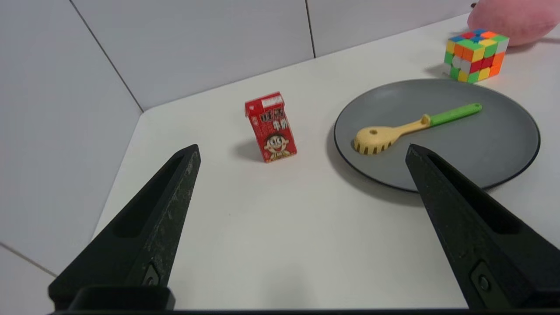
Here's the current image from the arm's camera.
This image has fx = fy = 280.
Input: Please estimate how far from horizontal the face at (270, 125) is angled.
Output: 90 deg
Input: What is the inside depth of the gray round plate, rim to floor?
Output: 17 mm
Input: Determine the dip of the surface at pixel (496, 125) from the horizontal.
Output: 19 deg
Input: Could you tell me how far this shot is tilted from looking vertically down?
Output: 49 deg
